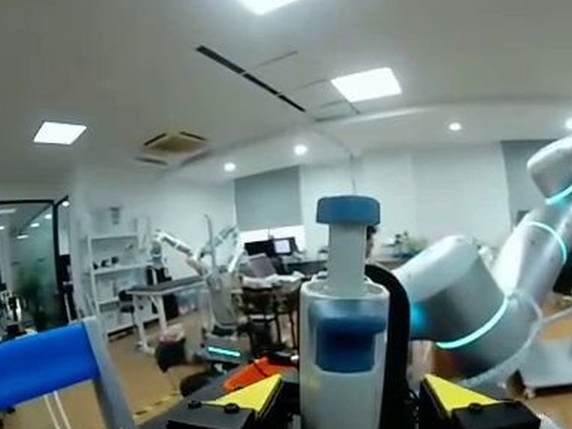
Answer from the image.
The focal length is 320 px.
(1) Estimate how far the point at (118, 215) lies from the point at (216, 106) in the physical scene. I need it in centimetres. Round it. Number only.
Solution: 244
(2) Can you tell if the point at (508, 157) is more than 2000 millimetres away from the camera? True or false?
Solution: true
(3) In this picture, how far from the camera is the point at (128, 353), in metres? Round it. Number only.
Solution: 3.18
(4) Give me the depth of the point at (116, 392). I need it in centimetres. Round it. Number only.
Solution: 31
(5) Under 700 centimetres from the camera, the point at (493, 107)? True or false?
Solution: true
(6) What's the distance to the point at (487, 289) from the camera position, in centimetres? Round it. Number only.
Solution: 26
